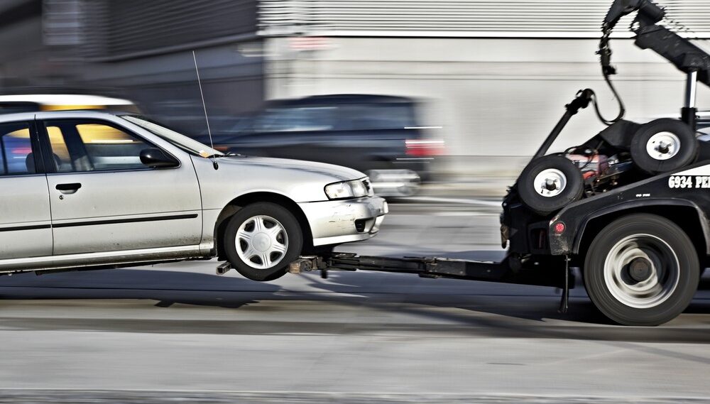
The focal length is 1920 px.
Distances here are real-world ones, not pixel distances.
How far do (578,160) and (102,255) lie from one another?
3.60 meters

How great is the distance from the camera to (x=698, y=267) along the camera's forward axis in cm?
1292

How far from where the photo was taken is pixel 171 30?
62844 mm

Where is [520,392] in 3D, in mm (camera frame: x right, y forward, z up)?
(839, 9766, -970)

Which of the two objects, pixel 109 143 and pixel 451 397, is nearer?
pixel 451 397

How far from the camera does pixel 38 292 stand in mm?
16922

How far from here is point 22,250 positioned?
14297 mm

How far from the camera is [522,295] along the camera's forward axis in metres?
15.9

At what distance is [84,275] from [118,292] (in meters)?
1.91

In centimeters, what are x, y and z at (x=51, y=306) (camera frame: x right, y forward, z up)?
(-244, 1545, -84)

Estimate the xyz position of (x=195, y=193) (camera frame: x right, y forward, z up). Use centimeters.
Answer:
(-119, 1437, 6)

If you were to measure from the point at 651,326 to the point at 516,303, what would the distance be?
2239mm

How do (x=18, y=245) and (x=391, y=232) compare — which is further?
(x=391, y=232)

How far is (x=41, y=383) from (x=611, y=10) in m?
5.80

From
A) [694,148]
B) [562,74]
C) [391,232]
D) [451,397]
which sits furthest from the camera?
[562,74]

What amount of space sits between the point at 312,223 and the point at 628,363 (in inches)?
155

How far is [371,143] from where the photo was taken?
100 ft

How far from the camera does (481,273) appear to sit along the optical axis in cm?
1425

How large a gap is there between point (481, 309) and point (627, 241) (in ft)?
6.74

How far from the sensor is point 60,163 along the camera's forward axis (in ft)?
47.5

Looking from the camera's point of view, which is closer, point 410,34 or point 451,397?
point 451,397

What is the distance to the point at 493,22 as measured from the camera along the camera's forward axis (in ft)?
171

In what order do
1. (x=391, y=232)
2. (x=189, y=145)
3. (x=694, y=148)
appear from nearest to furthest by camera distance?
(x=694, y=148), (x=189, y=145), (x=391, y=232)
